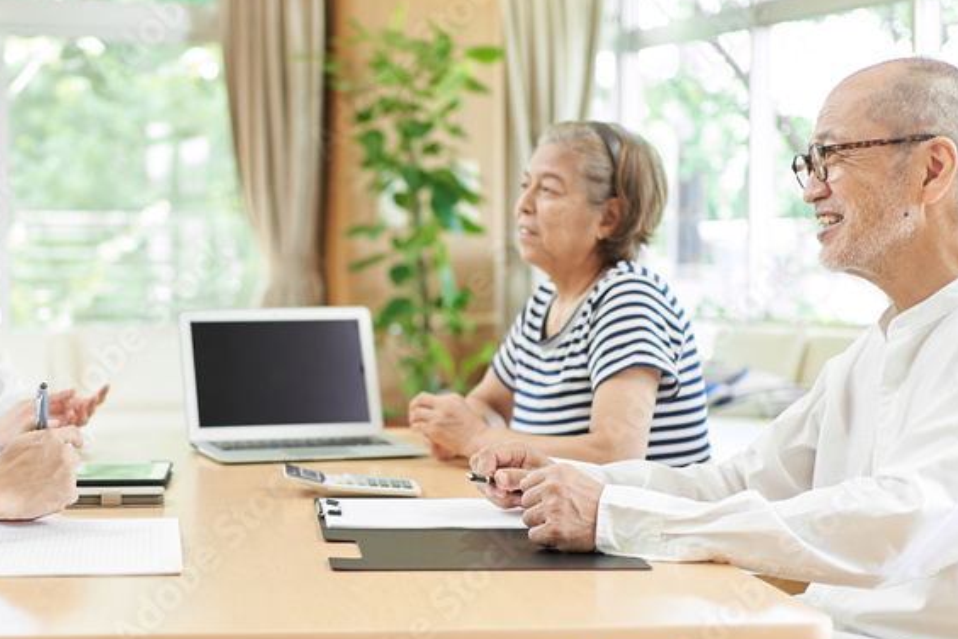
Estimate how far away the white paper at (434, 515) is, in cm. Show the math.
Edges: (316, 512), (520, 512)
Real size: about 25.9 cm
Size in the image = 520 - 316 = 204 px
Focal length: about 1330 px
Depth = focal length * real size / size in the image = 1330 * 25.9 / 204 = 168.9 cm
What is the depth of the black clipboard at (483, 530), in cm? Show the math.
Edges: (330, 562), (645, 562)
Real size: about 34.8 cm
Size in the image = 645 - 330 = 315 px
Depth = focal length * real size / size in the image = 1330 * 34.8 / 315 = 146.9 cm
